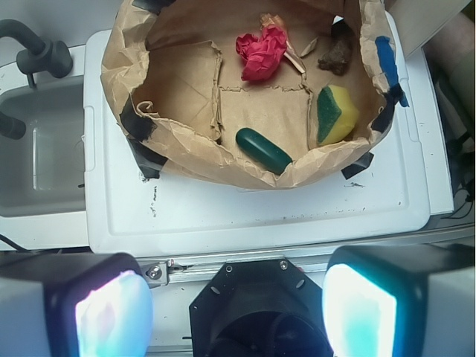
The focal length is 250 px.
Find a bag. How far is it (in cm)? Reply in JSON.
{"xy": [179, 98], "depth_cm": 30.3}
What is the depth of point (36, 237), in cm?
32.2
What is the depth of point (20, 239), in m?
0.32
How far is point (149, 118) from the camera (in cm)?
17.0
